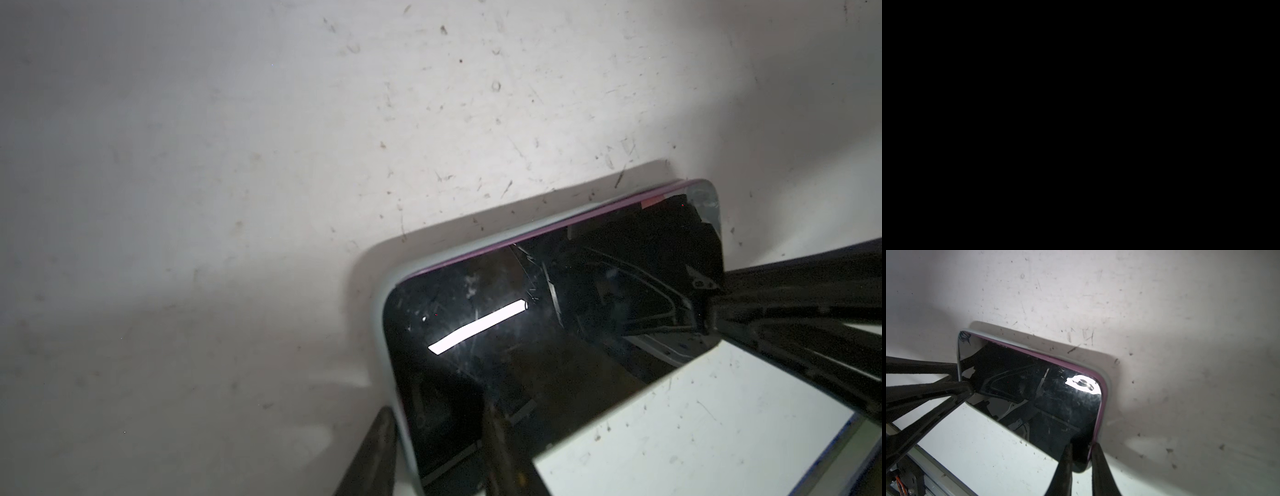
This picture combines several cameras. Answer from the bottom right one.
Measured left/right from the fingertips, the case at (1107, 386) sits 0.018 metres to the right.
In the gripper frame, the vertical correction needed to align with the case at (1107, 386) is 0.039 metres up.
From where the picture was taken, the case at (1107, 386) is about 0.089 metres away.
